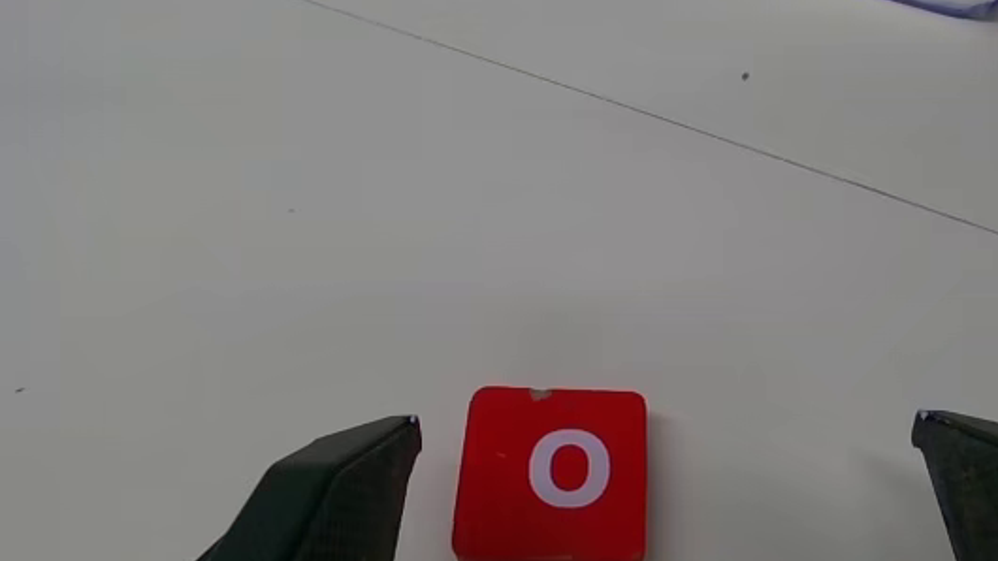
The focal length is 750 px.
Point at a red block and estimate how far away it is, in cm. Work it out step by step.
Pixel: (554, 464)
Edge pixels: (460, 479), (646, 485)
Size in pixels = sqrt((646 - 460)**2 + (485 - 479)**2) = 186 px
True size ~ 3.0 cm
Depth = focal length * true size / size in pixels = 750 * 3.0 / 186 = 12.1 cm
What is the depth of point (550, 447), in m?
0.121
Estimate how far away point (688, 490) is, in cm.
13.3
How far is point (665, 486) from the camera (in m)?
0.133
